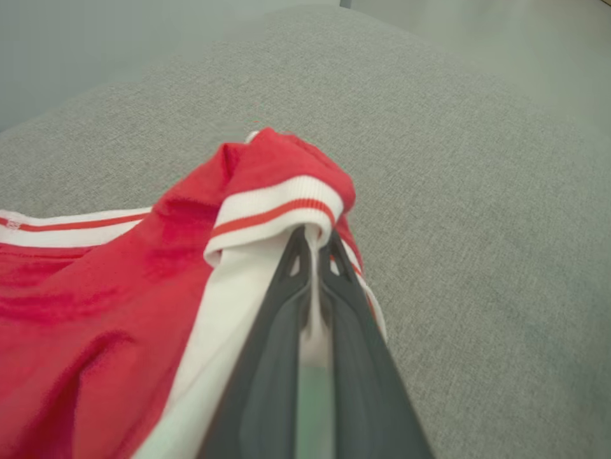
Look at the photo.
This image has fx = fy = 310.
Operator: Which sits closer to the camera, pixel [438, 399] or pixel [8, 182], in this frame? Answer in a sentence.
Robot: I'd say pixel [438, 399].
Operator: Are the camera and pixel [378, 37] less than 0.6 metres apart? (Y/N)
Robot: Y
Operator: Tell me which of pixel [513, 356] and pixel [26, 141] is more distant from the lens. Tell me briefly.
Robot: Farther: pixel [26, 141]
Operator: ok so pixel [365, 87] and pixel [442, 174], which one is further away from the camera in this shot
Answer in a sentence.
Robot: Pixel [365, 87] sits farther back.
